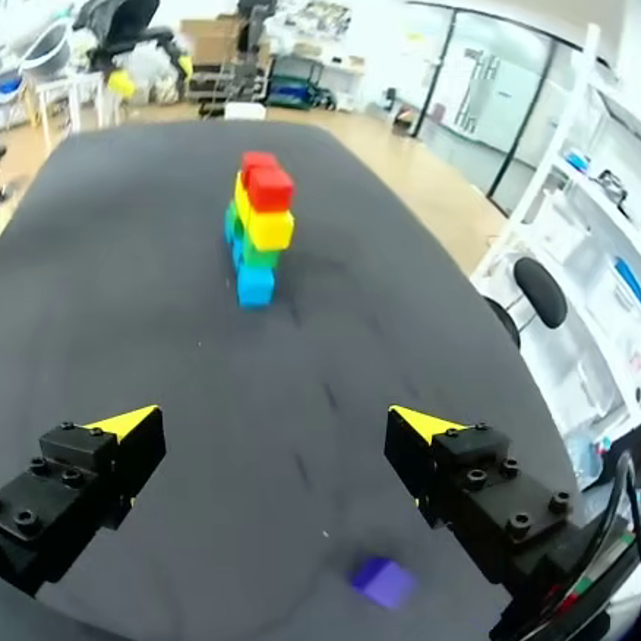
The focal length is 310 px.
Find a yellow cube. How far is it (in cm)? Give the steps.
Location: (271, 229)
Opposite edges: (248, 231), (291, 231)
Size in the image = 291 - 248 = 43 px
Actual size ≈ 3.9 cm
Distance = focal length × actual size / size in the image = 310 × 3.9 / 43 = 28.1 cm
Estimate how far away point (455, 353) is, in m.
0.316
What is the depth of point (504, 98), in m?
2.568
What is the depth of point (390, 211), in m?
0.493
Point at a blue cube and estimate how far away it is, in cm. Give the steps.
Location: (255, 280)
Opposite edges: (256, 268), (256, 306)
Size in the image = 306 - 268 = 38 px
Actual size ≈ 3.7 cm
Distance = focal length × actual size / size in the image = 310 × 3.7 / 38 = 30.2 cm
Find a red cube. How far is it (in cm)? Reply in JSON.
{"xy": [271, 185], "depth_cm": 23.6}
